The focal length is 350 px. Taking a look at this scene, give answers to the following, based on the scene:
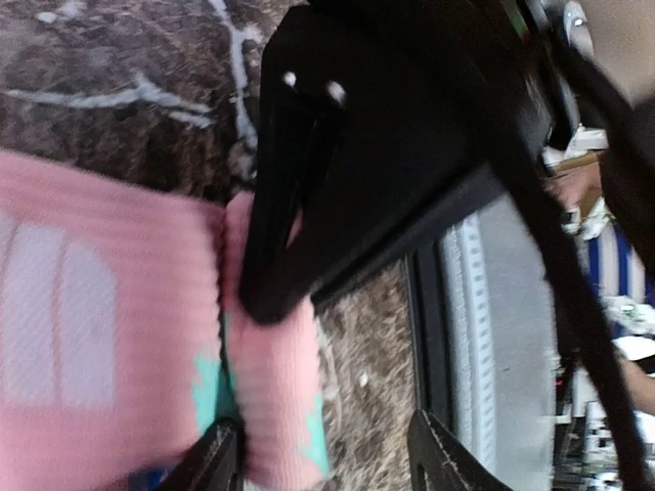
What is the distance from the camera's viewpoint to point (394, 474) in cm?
15.1

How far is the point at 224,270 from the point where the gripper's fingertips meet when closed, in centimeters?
5.6

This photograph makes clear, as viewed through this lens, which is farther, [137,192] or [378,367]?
[378,367]

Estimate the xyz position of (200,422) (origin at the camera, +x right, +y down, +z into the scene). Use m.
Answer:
(-0.030, 0.044, 0.077)

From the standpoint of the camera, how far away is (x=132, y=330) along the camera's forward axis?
72 millimetres

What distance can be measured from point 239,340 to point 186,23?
118 millimetres

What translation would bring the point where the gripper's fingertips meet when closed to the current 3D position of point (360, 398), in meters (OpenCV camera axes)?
(0.016, 0.012, 0.050)

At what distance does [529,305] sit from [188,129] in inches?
17.18

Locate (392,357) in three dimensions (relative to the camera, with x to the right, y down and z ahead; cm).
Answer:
(3.6, 5.4, 16.4)

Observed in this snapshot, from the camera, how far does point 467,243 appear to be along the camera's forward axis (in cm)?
24.9

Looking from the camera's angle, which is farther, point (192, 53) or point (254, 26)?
point (254, 26)

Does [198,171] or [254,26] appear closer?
[198,171]

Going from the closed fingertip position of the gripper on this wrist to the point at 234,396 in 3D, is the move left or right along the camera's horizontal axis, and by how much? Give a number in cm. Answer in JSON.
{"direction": "left", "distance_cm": 2.5}

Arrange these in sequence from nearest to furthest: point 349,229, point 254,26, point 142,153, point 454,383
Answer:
point 349,229 → point 142,153 → point 254,26 → point 454,383

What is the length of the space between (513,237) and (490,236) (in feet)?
0.311

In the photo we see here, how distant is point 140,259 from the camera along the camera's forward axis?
0.258 ft

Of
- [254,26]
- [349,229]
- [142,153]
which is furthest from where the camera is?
[254,26]

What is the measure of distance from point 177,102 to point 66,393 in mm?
93

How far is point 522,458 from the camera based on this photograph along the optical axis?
0.319m

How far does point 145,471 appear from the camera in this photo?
0.063 metres

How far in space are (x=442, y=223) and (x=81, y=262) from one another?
8.5 cm

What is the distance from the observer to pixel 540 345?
425 mm

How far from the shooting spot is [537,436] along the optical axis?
38.7cm

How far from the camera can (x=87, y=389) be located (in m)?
0.060

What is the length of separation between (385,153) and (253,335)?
5.8 cm

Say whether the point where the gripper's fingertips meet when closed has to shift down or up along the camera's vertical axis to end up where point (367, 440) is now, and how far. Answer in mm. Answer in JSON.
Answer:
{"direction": "down", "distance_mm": 33}

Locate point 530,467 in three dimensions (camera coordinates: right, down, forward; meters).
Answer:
(0.290, 0.302, 0.354)
